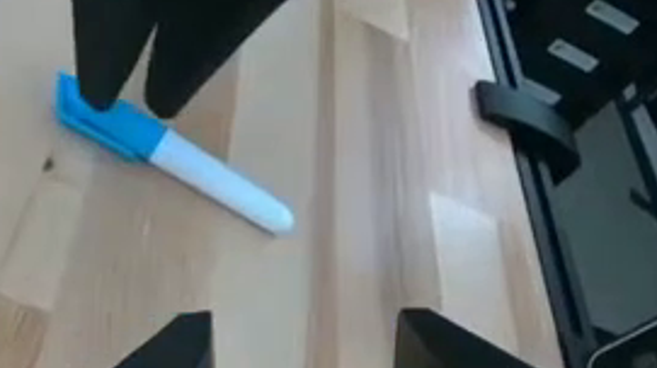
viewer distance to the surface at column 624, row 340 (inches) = 11
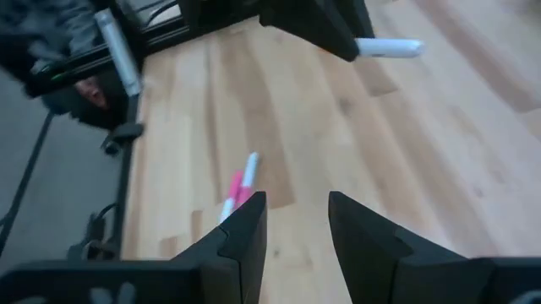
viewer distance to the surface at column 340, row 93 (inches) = 15
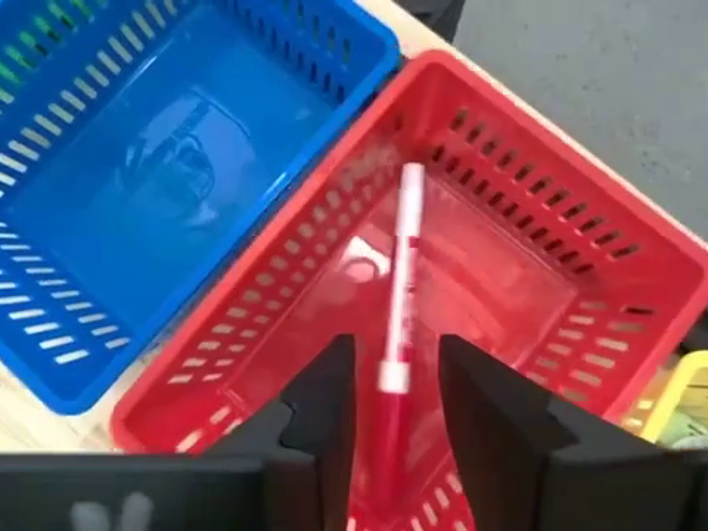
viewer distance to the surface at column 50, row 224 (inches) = 8
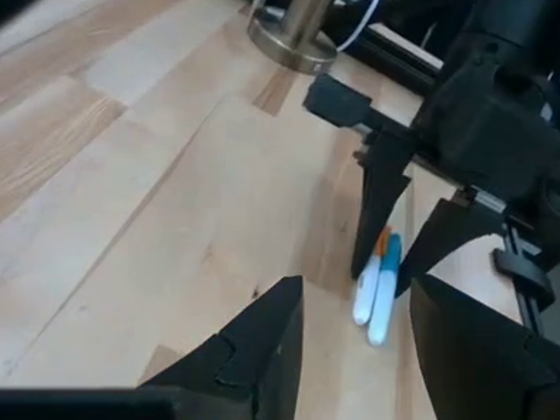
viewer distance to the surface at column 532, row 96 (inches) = 9
